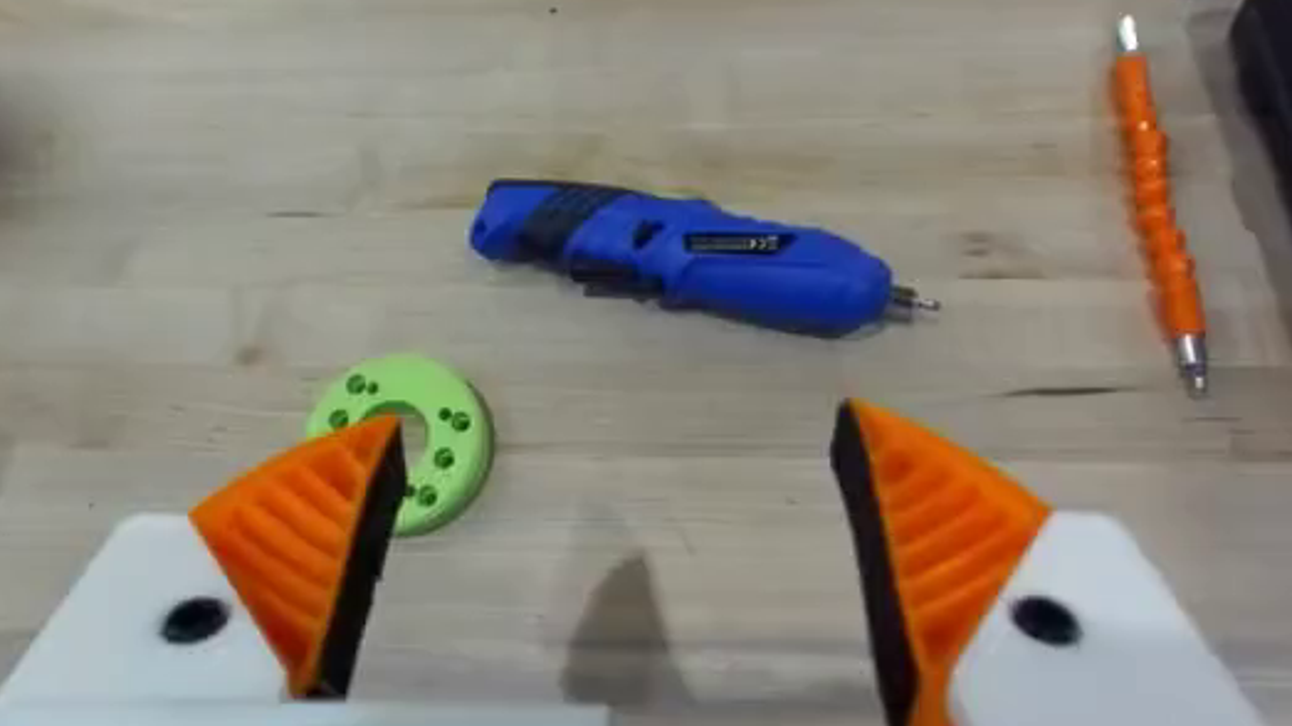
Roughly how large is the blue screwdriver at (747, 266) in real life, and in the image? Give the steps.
True span ~ 23.1 cm
Endpoints: (479, 214), (938, 303)
Apparent span = sqrt((938 - 479)**2 + (303 - 214)**2) = 468 px
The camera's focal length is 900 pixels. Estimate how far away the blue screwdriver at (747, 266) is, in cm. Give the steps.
Distance = focal length * true span / apparent span = 900 * 23.1 / 468 = 44.4 cm
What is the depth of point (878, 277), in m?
0.41
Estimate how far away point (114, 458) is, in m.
0.47
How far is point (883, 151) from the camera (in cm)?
47.6
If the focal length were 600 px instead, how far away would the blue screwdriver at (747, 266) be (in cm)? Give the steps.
Distance = focal length * true span / apparent span = 600 * 23.1 / 468 = 29.6 cm
